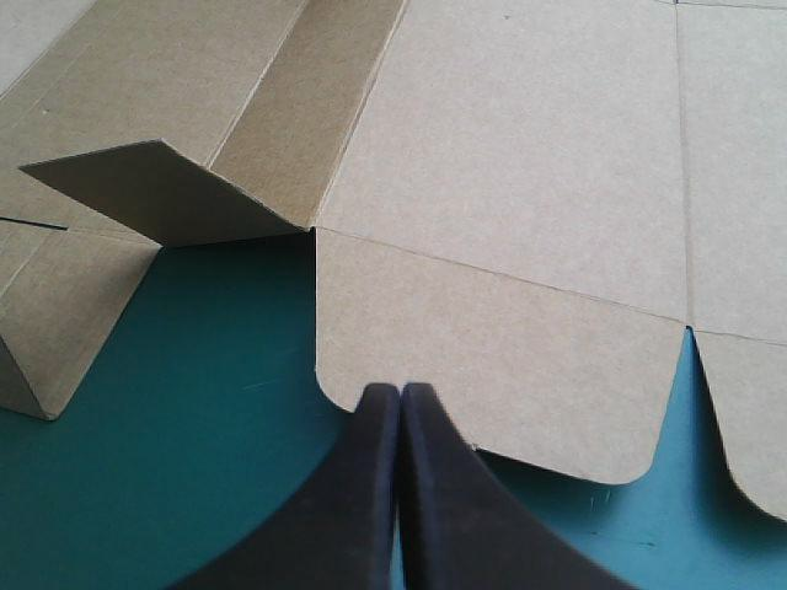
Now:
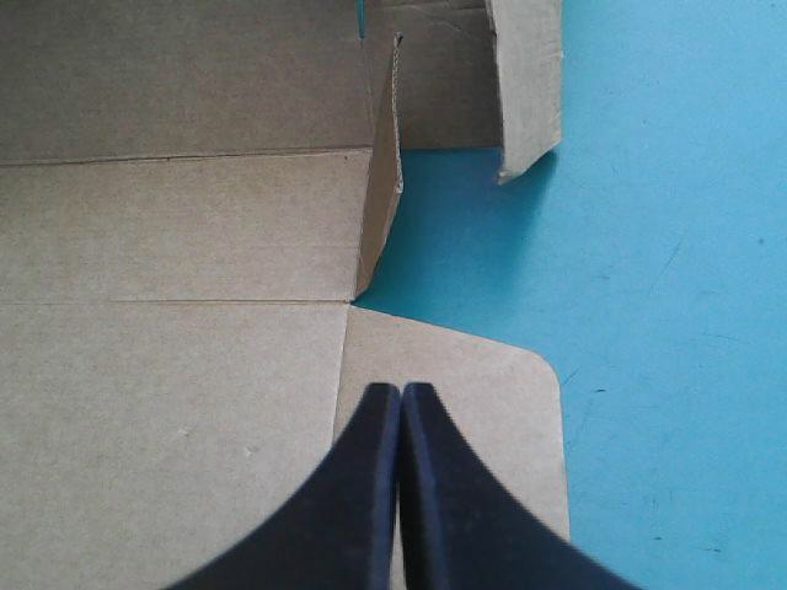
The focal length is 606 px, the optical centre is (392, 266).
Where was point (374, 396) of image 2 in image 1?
on the gripper
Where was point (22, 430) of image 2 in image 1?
out of view
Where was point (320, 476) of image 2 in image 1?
on the gripper
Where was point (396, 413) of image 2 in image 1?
on the gripper
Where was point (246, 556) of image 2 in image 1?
on the gripper
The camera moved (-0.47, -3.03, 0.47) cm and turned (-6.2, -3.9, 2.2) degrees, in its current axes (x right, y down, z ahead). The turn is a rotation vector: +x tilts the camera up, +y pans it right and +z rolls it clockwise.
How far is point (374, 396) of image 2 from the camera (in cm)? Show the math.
Match in image 1: it moves with the camera, so can't triangulate
Depth ≈ 11.0 cm
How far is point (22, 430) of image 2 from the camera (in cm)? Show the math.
Match in image 1: out of view, so can't triangulate
Depth ≈ 29.2 cm
